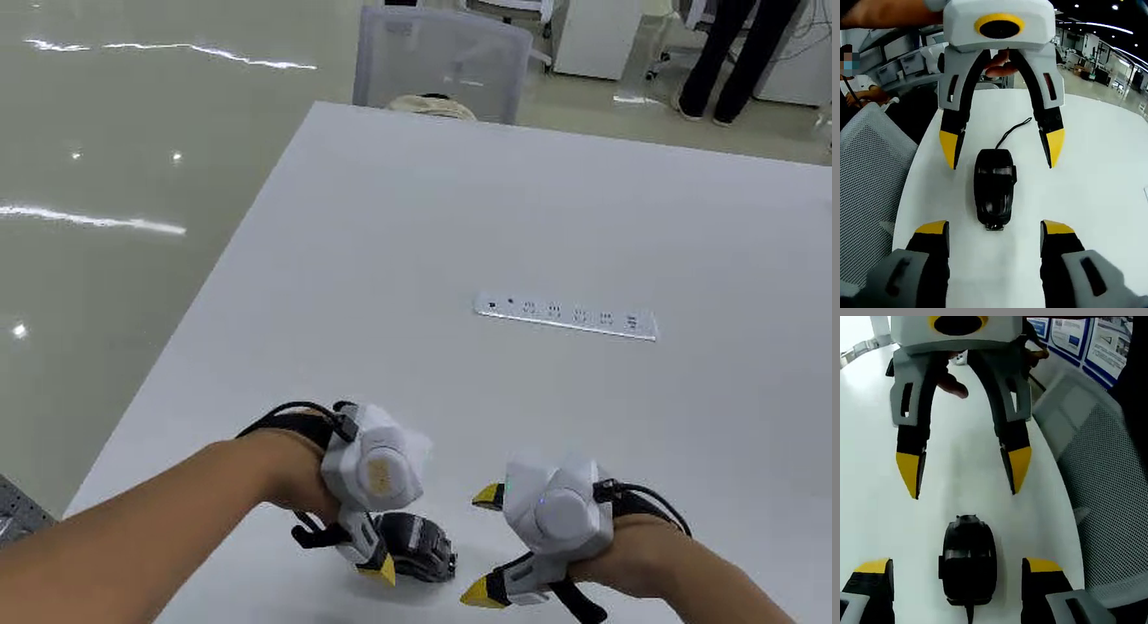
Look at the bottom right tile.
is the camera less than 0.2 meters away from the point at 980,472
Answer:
nope
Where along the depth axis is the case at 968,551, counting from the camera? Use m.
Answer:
Estimated at 0.104 meters.
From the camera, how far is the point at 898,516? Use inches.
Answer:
The camera is 7.2 inches from the point at 898,516.
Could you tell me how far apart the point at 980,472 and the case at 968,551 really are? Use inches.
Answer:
Straight line: 6.0 inches.
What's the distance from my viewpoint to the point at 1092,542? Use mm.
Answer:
Its depth is about 214 millimeters.
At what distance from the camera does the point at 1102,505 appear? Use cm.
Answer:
Approximately 22.0 centimeters.
